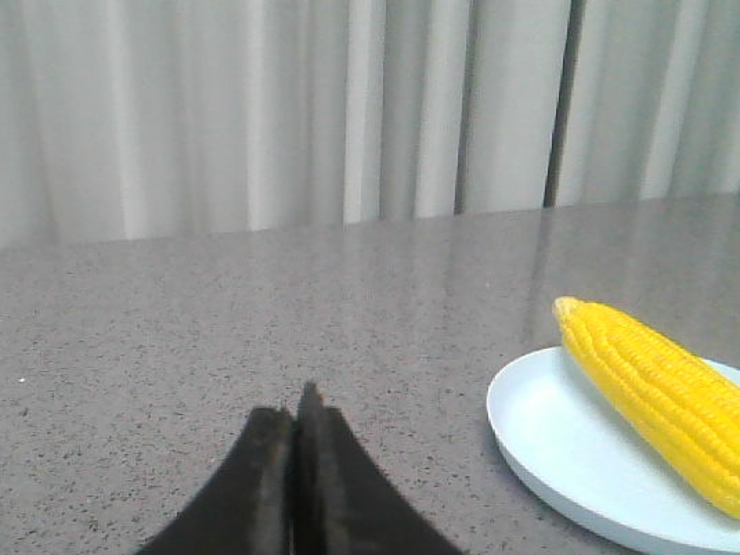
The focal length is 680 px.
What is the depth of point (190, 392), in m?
0.438
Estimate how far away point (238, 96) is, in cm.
69.4
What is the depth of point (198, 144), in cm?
71.3
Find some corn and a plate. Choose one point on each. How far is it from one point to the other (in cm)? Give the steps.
Corn: pixel (679, 404), depth ≈ 34.2 cm
Plate: pixel (569, 446), depth ≈ 37.7 cm
Offset across the image ≈ 5.0 cm
Depth offset = 37.7 - 34.2 = 3.5 cm
Distance = sqrt(offset across the image^2 + depth offset^2) = sqrt(5.0^2 + 3.5^2) = 6.1 cm
